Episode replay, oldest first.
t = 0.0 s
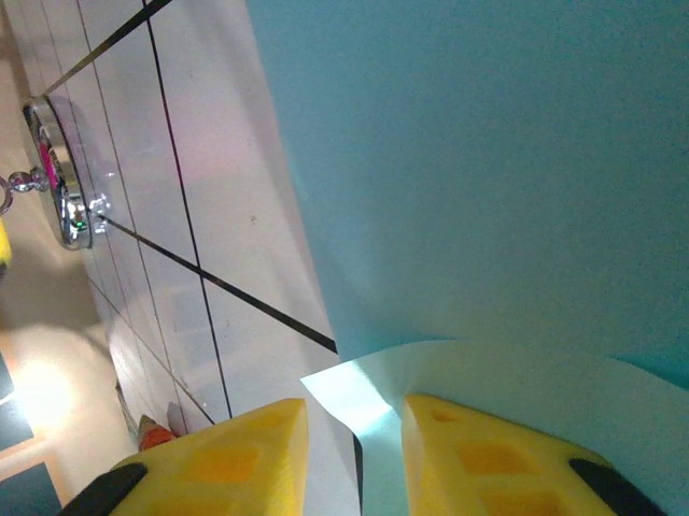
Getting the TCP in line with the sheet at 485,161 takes 2.0 centimeters to the right and 5.7 centimeters up.
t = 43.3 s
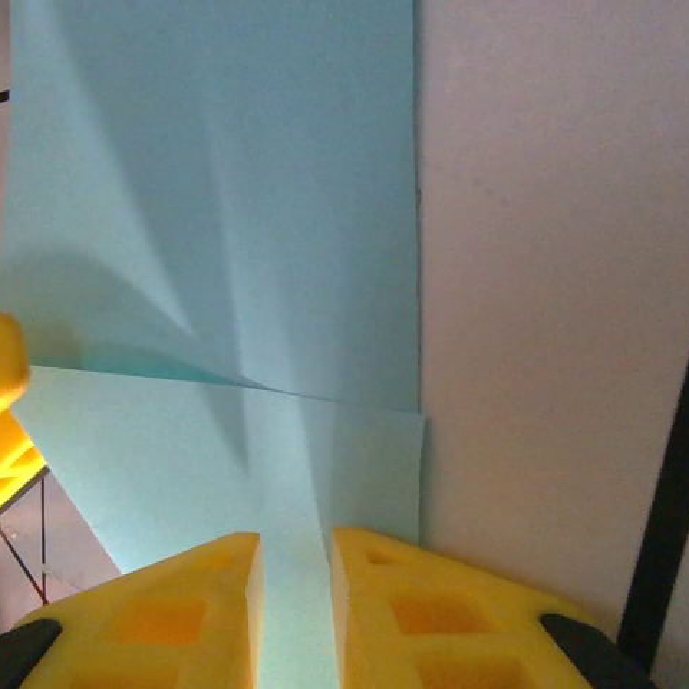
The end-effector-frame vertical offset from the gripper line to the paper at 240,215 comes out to 4.6 centimeters up.
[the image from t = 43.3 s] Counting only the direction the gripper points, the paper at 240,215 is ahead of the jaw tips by 4.3 centimeters.
